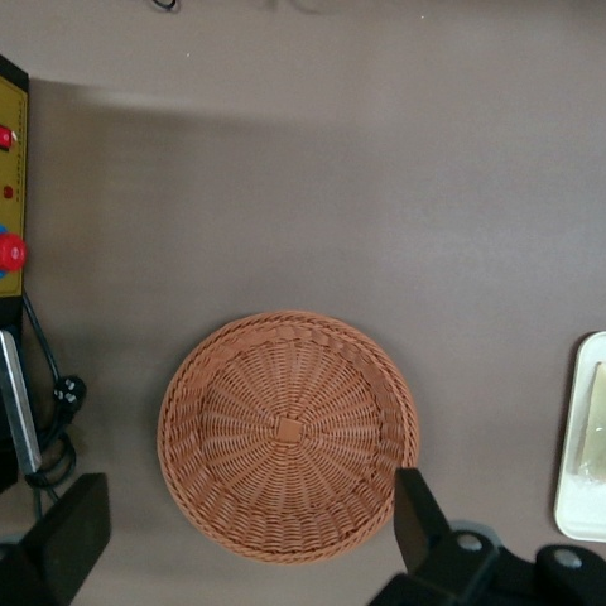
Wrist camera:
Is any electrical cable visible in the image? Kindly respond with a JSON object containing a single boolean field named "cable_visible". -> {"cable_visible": true}
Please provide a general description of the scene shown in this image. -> The image shows a plain greyish surface seen from above, with a round, woven, brown basket that appears empty. A white tray holding a pale item is partly visible at the right edge, while a yellow and black device with red buttons and a black cable lie at the left. Black gripper parts are visible along the bottom of the frame.
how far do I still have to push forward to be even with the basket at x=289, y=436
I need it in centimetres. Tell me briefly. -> About 40.3 centimeters, forward only.
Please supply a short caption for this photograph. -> Overhead view of a robot's workspace
